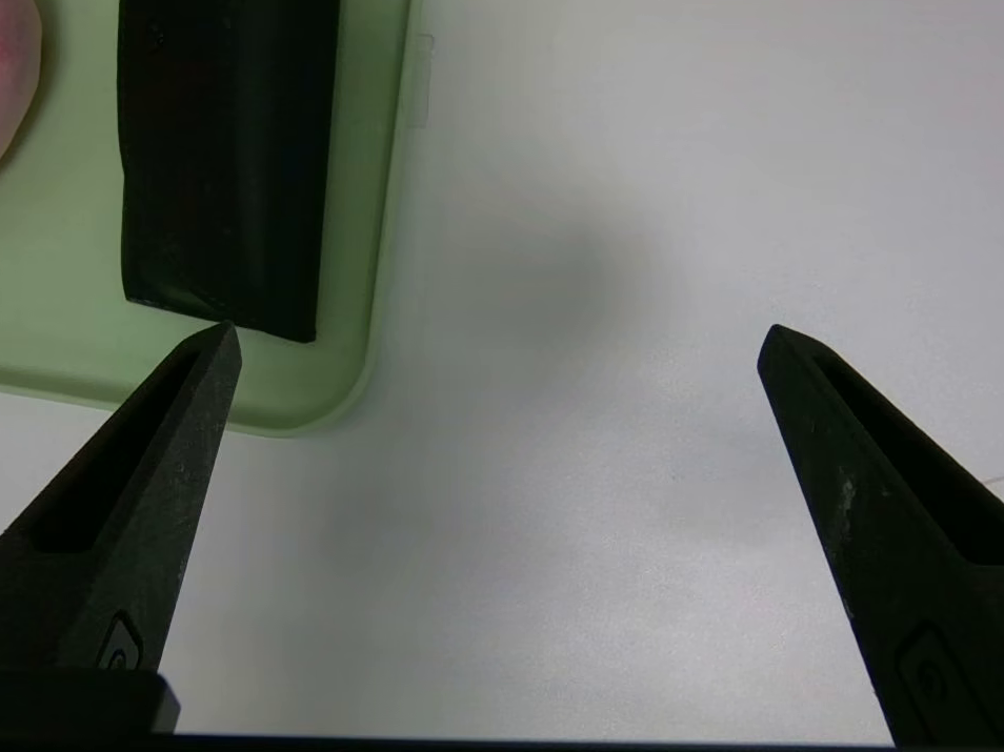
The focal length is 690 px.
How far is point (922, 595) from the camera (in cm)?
7.4
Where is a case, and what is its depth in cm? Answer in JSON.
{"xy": [222, 153], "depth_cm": 20.1}
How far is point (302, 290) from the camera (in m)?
0.218
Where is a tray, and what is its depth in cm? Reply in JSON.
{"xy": [76, 332], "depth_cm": 25.1}
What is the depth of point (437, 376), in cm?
23.4
